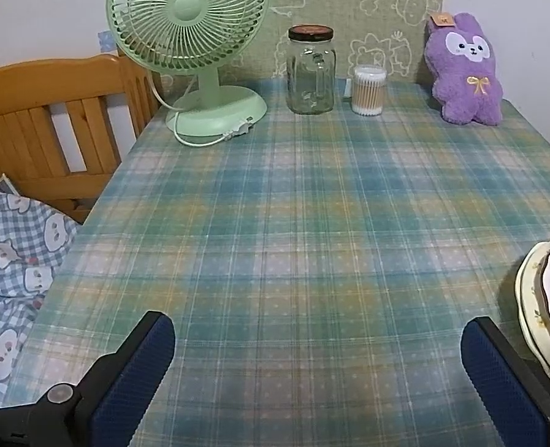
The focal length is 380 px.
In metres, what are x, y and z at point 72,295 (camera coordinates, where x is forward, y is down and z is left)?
(0.339, 0.074, 0.207)

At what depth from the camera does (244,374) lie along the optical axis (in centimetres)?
27.7

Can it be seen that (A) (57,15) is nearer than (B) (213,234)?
No

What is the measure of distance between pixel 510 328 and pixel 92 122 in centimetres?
83.9

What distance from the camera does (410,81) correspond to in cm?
68.9

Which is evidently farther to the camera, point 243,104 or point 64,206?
point 64,206

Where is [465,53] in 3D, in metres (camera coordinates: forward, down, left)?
(0.540, -0.294, -0.321)

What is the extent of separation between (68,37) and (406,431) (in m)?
0.867

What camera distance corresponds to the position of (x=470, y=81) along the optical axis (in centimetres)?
54.1

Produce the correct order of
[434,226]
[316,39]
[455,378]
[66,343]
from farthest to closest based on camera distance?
[316,39] → [434,226] → [66,343] → [455,378]

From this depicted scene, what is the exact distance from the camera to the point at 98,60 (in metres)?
0.652

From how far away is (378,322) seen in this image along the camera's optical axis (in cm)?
30.4

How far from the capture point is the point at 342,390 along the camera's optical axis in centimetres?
26.1

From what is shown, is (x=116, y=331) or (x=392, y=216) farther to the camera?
(x=392, y=216)

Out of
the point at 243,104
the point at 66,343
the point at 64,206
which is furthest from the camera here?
the point at 64,206

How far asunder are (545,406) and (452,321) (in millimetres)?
258

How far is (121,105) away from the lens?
74.2 centimetres

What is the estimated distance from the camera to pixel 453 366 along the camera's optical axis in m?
0.263

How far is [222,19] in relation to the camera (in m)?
0.425

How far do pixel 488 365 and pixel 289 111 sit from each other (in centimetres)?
58.4

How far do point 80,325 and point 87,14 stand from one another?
2.067 ft

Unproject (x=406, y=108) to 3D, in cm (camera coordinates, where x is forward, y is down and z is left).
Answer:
(62.0, -20.4, -23.1)

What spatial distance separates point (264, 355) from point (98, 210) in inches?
11.47
